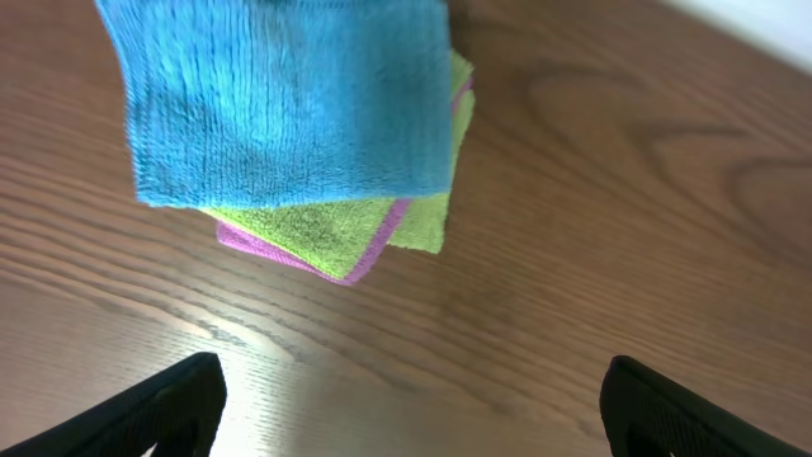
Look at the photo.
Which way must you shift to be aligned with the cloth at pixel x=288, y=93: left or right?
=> left
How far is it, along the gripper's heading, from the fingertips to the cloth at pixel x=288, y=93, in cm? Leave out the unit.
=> 14.4
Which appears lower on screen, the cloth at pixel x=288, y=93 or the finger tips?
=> the finger tips
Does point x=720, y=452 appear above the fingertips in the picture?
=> no
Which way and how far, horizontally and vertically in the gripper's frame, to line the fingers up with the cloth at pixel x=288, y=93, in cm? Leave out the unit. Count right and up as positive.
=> (-6.0, 4.3)
